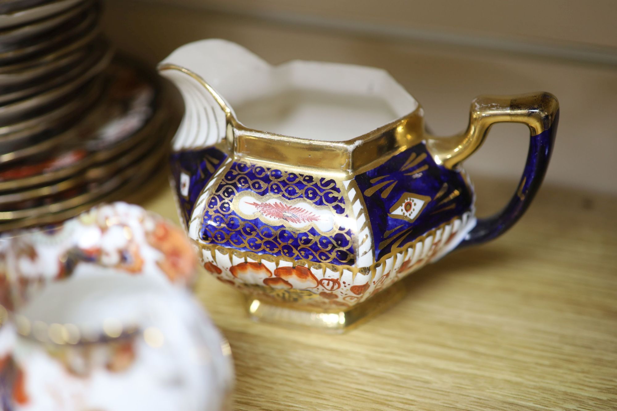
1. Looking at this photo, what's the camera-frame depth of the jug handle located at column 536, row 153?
11.6 inches
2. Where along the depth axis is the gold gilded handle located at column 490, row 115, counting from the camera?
11.4 inches
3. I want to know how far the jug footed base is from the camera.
12.3 inches
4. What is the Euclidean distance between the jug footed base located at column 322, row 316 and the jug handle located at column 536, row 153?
3.7 inches
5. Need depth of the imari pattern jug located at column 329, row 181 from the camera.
11.1 inches
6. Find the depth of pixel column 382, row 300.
12.8 inches
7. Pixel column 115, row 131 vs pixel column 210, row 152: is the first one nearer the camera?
nope
